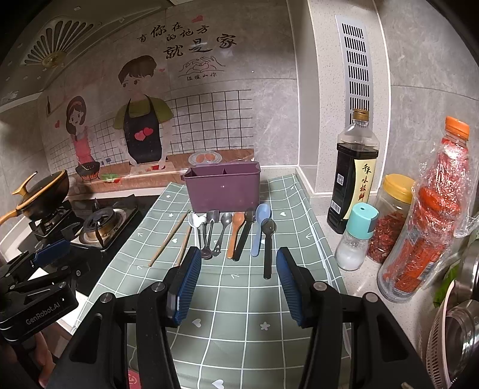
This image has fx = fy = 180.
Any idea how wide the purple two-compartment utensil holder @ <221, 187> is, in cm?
about 17.8 centimeters
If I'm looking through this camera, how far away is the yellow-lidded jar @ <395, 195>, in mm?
about 220 millimeters
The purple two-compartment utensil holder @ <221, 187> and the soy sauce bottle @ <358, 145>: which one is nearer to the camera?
the soy sauce bottle
